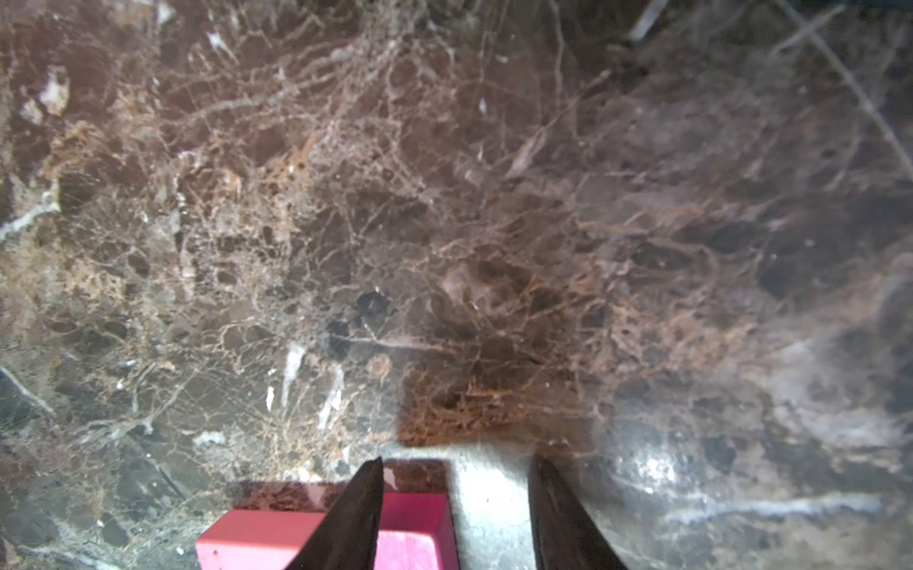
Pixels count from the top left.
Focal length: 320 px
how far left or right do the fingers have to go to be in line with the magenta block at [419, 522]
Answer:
Roughly 0.4in left for the magenta block at [419, 522].
